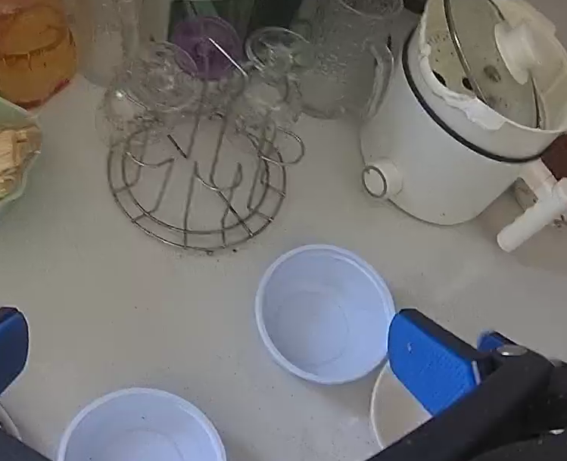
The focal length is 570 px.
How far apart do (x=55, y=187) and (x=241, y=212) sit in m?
0.17

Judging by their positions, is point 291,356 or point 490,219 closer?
point 291,356

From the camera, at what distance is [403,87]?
0.49 metres

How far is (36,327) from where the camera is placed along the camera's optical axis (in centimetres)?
42.7

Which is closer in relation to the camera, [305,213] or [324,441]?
[324,441]

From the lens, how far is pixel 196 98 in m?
0.43

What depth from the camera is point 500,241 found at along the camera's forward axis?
1.846ft

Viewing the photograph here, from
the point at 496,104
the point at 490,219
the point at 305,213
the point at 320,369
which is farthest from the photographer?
the point at 490,219

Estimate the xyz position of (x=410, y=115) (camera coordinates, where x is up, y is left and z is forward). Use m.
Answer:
(0.100, -0.114, 0.488)

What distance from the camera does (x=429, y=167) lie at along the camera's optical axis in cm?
50.3

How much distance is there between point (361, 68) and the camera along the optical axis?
53.1cm

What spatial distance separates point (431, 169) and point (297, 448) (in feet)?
0.88

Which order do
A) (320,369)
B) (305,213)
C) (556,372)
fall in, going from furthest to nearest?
(305,213) > (320,369) > (556,372)

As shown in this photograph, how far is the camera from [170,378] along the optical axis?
43.9cm

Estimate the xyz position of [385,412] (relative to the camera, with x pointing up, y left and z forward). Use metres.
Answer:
(-0.154, -0.089, 0.460)

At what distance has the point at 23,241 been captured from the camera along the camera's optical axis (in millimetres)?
456

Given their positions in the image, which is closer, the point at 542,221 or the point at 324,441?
the point at 324,441

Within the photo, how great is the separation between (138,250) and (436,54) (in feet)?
1.00

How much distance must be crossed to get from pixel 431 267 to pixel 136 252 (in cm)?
28.3

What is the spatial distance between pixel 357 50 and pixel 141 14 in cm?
20.1

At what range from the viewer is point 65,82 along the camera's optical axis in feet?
1.76

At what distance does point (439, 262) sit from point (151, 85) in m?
0.33

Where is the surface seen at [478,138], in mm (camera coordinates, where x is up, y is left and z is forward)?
(74, -163, 450)
